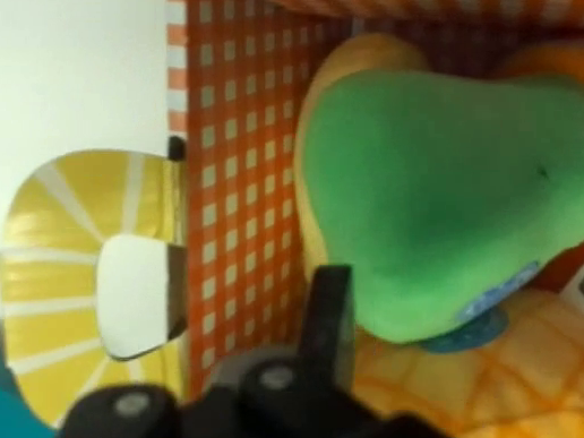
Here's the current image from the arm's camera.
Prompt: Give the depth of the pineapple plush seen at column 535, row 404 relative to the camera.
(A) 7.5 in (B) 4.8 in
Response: (A) 7.5 in

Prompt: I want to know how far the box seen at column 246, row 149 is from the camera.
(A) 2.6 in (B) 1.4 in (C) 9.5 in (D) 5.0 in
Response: (C) 9.5 in

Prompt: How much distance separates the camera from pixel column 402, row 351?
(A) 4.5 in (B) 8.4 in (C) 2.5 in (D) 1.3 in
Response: (B) 8.4 in

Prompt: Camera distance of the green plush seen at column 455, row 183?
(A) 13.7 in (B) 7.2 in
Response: (B) 7.2 in

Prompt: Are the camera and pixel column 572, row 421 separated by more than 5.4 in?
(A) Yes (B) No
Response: (A) Yes

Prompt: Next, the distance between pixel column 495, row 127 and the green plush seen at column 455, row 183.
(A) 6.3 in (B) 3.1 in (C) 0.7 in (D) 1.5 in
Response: (C) 0.7 in

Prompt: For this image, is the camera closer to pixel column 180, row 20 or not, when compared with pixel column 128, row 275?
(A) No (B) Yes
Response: (B) Yes

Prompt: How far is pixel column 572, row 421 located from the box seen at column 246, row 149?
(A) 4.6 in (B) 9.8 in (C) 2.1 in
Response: (A) 4.6 in

